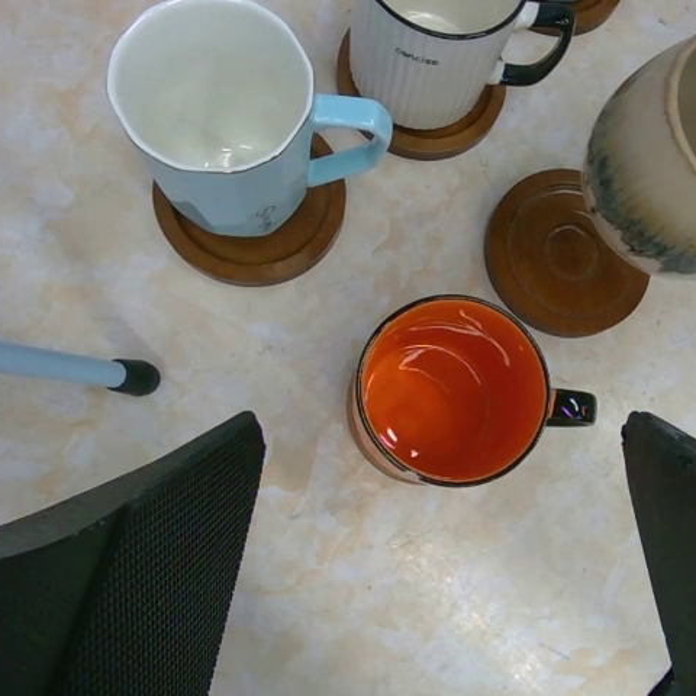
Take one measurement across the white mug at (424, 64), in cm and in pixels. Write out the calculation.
True span ≈ 11.7 cm
Endpoints: (351, 64), (556, 64)
Span in the image = 556 − 351 = 205 px
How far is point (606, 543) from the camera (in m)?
0.38
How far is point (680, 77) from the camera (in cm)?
27.0
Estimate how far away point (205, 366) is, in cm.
35.4
